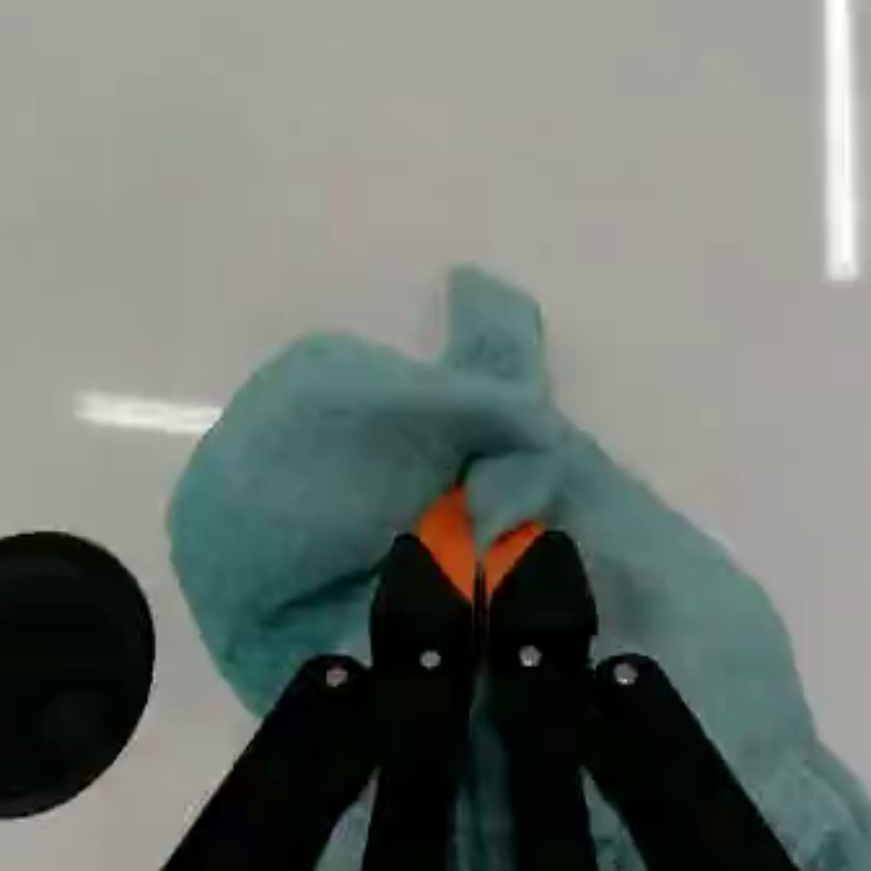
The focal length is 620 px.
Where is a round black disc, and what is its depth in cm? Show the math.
Location: (24, 675)
Endpoints: (22, 535), (22, 817)
Apparent size = 817 - 535 = 282 px
Actual size: about 9.0 cm
Depth = focal length * actual size / apparent size = 620 * 9.0 / 282 = 19.8 cm
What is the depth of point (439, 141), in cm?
25.3
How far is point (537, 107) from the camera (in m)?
0.257
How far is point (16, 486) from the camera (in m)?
0.220
